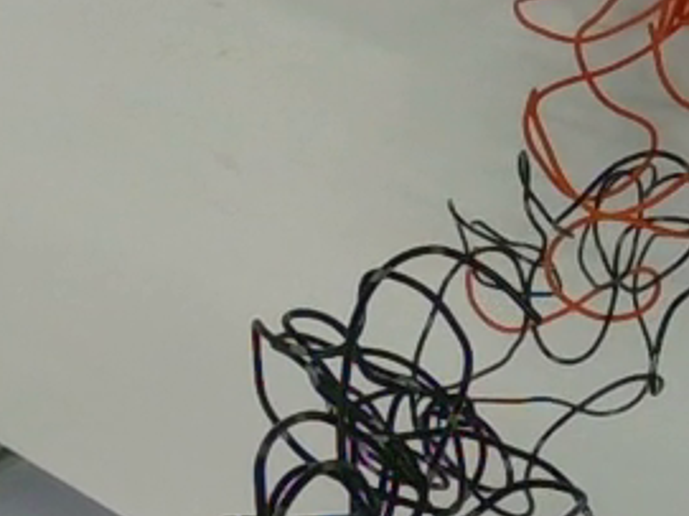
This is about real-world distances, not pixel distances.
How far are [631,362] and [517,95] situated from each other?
0.102 m

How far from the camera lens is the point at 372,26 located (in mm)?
420

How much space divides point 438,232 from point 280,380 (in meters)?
0.125

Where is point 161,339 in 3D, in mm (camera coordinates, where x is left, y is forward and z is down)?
(95, 562, 42)

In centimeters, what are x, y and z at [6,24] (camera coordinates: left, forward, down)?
(16.8, 55.3, -11.5)

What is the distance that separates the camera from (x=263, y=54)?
0.457 meters

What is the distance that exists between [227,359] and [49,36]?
0.579 feet

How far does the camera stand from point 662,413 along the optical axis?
39.6cm

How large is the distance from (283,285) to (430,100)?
0.121 metres

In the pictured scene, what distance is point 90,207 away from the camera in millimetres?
562

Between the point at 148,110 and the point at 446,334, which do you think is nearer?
the point at 446,334

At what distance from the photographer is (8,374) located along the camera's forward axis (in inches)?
26.29

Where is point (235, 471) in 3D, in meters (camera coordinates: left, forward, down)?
(0.057, 0.561, 0.111)

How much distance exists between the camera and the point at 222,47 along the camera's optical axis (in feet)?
1.540

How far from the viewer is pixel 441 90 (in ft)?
1.348

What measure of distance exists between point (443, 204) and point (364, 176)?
0.037m

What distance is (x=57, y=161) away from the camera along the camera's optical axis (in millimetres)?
565

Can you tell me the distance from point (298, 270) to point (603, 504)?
0.162m

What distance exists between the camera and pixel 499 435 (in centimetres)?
44.3
